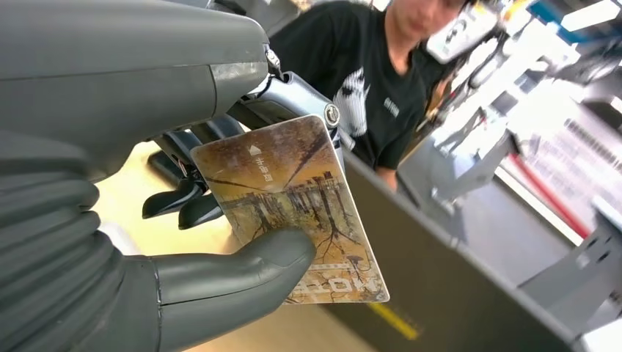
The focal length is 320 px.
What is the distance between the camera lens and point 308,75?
0.68m

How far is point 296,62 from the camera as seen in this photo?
0.67 metres
